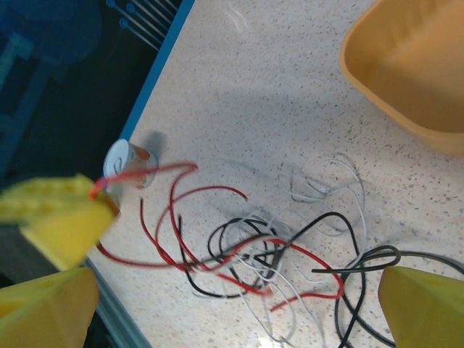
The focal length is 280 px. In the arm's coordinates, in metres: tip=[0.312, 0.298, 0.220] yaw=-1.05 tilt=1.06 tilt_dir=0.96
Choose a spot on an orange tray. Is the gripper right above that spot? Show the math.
Orange tray: at (402, 57)
Where the gripper would land: (382, 299)
Offset right in the picture ≈ 0.072 m
Offset up in the picture ≈ 0.225 m
Picture right, in the arm's axes = (cos(yaw), sin(yaw)) = (cos(-1.05), sin(-1.05)) = (0.498, -0.867)
Picture up, in the arm's axes = (-sin(yaw), cos(yaw)) = (0.867, 0.498)
Move = offset right × picture right + offset up × picture up = 0.072 × (0.498, -0.867) + 0.225 × (0.867, 0.498) = (0.231, 0.050) m
New position = tip + move = (0.312, 0.298) + (0.231, 0.050) = (0.543, 0.348) m
Distance to move = √(0.231² + 0.050²) = 0.236 m
Lined up (within 0.02 m)? 0.236 ≥ 0.02, so no
